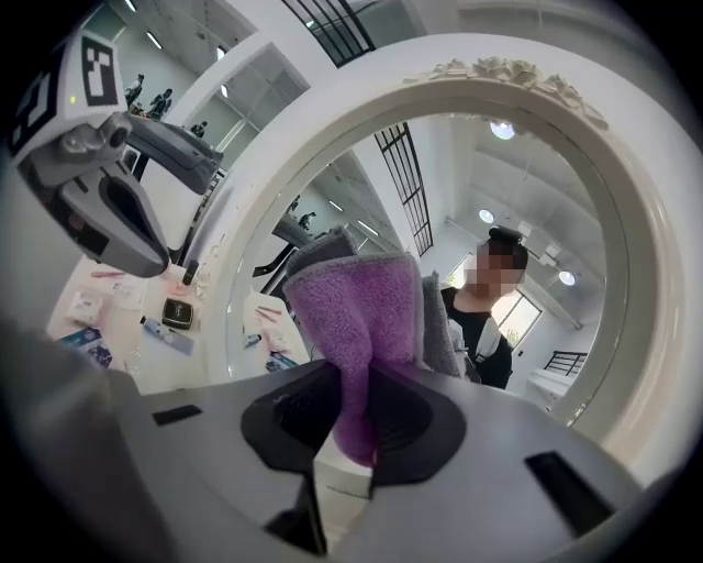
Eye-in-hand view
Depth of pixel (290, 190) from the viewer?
Roughly 29.1 cm.

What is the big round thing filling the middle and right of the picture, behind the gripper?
A framed mirror

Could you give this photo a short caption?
Robot gripper wiping up at the vanity

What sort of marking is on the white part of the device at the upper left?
It has black-and-white square markers that look like a blocky code.

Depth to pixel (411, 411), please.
It's 6.2 cm away.

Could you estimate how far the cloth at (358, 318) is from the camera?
I'd estimate 9.8 cm.

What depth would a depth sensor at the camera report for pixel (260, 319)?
The depth is 59.0 cm.

